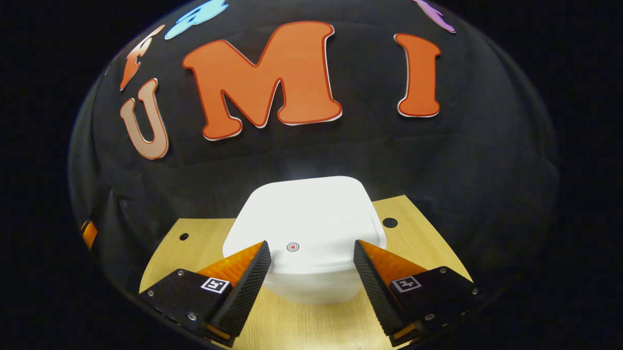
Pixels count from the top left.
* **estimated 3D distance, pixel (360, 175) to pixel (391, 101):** 26.8 cm.
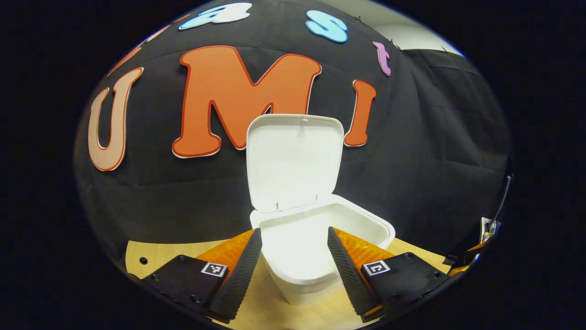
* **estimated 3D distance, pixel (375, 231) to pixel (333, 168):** 18.1 cm.
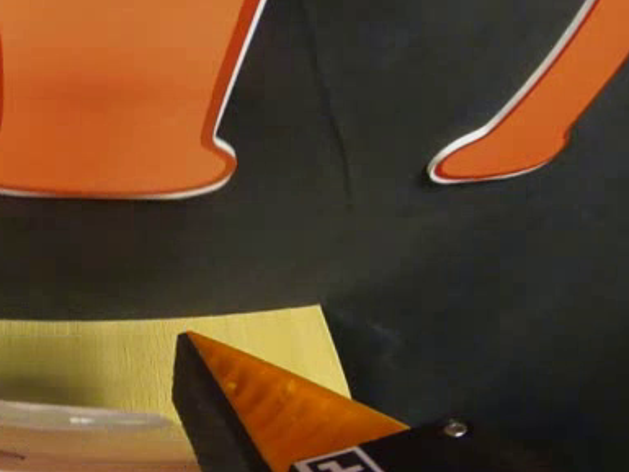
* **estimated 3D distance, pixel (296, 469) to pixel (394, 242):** 41.7 cm.
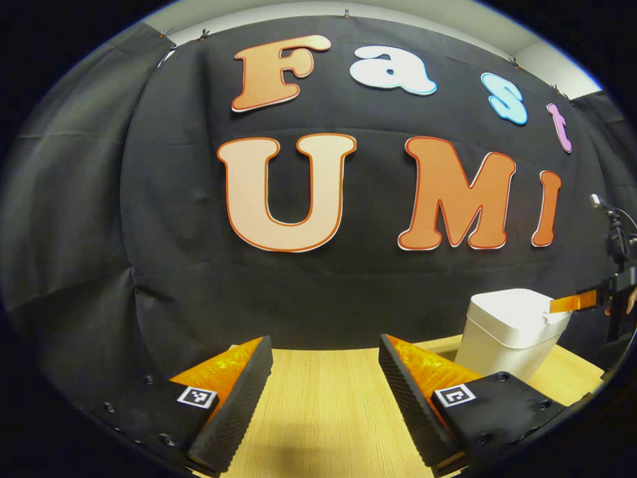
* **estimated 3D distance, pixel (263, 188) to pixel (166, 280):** 36.5 cm.
